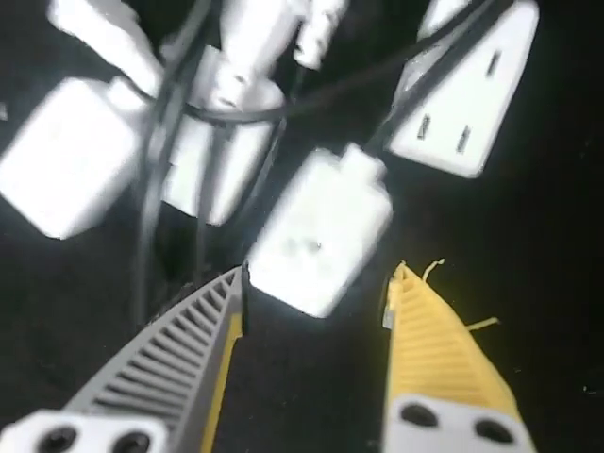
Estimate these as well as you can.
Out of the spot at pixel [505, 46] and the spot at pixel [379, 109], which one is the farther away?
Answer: spot at pixel [379, 109]
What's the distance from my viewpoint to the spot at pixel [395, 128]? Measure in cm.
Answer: 12.8
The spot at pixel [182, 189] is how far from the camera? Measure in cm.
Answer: 15.0
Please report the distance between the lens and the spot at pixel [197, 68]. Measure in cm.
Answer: 13.5
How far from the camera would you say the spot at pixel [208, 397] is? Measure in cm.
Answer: 8.9
